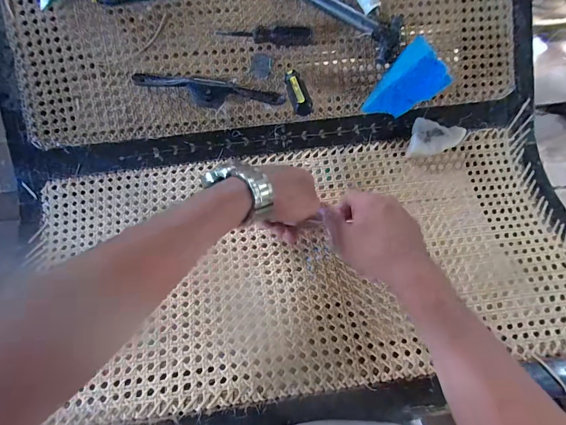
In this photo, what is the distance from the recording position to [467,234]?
1.315 feet

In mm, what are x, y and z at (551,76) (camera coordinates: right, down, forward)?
(1159, -587, 1351)

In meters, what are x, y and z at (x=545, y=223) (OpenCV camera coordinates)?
(0.355, 0.015, 0.418)

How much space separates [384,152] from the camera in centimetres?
44.2

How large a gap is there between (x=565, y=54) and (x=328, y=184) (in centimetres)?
149.2

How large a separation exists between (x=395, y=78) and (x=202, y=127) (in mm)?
266

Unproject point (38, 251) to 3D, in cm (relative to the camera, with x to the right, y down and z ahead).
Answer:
(-33.0, 5.3, 40.0)

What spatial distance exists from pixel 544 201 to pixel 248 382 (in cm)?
46.7

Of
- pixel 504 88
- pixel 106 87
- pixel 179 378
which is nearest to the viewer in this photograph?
pixel 179 378

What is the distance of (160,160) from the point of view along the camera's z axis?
16.75 inches

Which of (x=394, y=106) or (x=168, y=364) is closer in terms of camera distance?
(x=168, y=364)

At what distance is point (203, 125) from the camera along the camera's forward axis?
0.427m

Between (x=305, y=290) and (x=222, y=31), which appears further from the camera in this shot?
(x=222, y=31)

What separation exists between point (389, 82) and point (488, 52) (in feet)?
0.572

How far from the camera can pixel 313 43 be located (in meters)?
0.427

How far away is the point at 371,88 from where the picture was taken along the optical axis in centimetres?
44.2

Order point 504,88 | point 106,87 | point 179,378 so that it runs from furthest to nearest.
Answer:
point 504,88
point 106,87
point 179,378

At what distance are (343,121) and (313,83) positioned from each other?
0.223ft

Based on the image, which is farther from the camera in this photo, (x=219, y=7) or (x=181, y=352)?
(x=219, y=7)

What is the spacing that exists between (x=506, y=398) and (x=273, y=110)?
398 millimetres

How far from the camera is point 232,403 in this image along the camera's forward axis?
0.316 m

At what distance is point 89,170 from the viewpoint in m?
0.420

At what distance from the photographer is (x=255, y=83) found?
0.425 m
